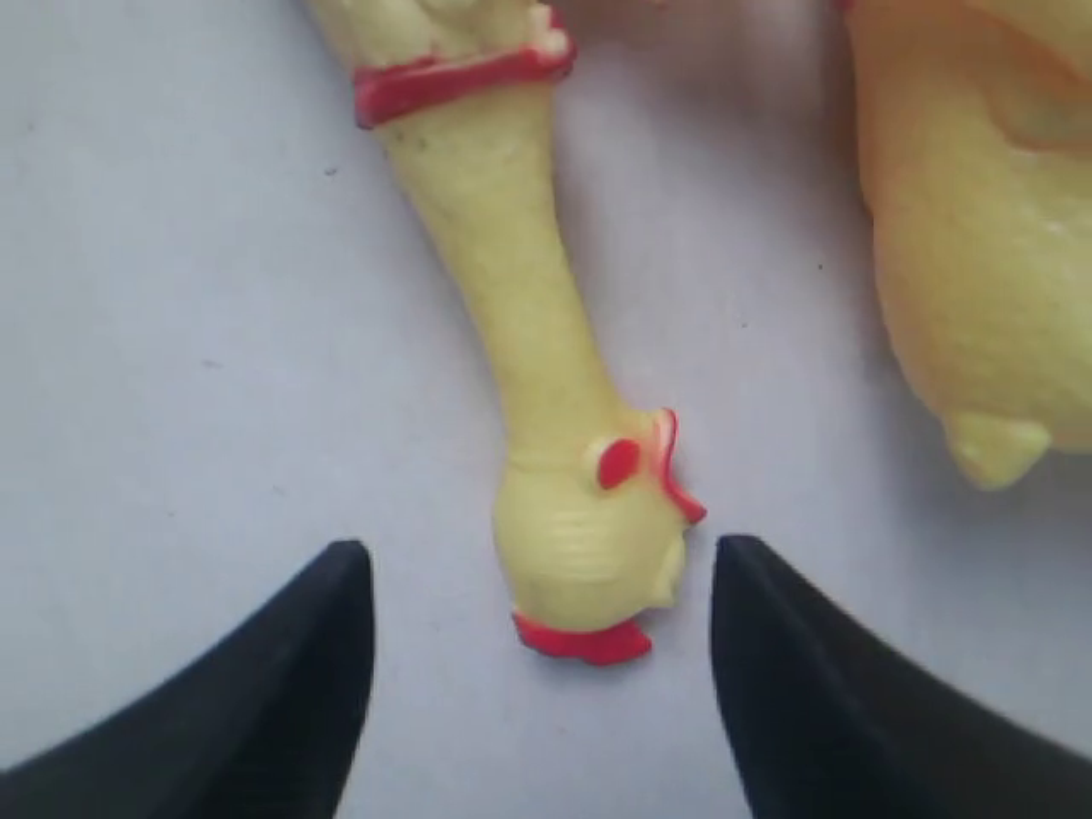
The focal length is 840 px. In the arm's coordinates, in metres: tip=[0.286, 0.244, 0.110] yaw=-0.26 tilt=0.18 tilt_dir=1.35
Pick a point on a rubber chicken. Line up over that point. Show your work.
Rubber chicken: at (453, 75)
Where the gripper would land: (538, 443)
Offset right in the picture ≈ -0.018 m
Offset up in the picture ≈ 0.081 m
Picture right, in the arm's axes = (cos(yaw), sin(yaw)) = (cos(-0.26), sin(-0.26)) = (0.966, -0.257)
Picture up, in the arm's axes = (-sin(yaw), cos(yaw)) = (0.257, 0.966)
Move = offset right · picture right + offset up · picture up = -0.018 · (0.966, -0.257) + 0.081 · (0.257, 0.966) = (0.003, 0.083) m
New position = tip + move = (0.286, 0.244) + (0.003, 0.083) = (0.289, 0.327) m
Length of the move = √(0.003² + 0.083²) = 0.083 m
Lined up before the move (within 0.02 m)? 0.083 ≥ 0.02, so no
